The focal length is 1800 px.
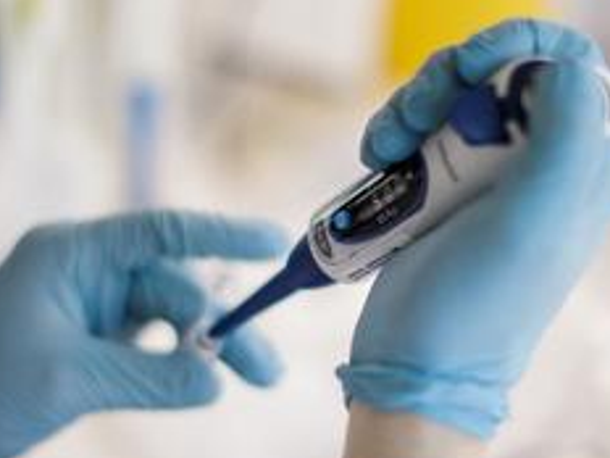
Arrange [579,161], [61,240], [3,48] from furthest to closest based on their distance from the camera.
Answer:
[3,48] → [61,240] → [579,161]

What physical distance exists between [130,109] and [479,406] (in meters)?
0.80

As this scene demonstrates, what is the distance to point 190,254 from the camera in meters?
1.15

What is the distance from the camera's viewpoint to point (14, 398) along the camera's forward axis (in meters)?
1.10

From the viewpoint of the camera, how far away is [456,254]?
930 millimetres

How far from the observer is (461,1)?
1.96 meters

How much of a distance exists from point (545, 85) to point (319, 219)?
0.55 feet

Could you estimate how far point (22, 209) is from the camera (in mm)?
1770

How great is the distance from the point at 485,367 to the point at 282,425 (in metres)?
0.50

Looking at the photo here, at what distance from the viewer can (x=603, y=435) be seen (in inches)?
46.4

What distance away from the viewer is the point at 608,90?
94cm

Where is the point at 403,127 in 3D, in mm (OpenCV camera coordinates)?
(55, -56, 991)

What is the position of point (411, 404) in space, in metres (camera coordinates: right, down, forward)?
(0.06, 0.09, 0.93)

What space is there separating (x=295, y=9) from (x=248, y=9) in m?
0.09

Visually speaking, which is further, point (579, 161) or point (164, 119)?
point (164, 119)

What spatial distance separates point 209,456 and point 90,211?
1.42 feet

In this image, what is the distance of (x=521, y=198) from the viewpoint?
3.01 feet

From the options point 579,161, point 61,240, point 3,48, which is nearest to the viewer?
point 579,161

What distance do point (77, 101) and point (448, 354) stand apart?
0.92 meters

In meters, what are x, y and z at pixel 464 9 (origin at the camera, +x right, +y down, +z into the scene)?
(0.17, -0.24, 1.96)

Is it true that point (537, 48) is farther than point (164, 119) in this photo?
No

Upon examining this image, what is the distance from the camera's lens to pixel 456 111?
956mm

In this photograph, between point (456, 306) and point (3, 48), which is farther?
point (3, 48)
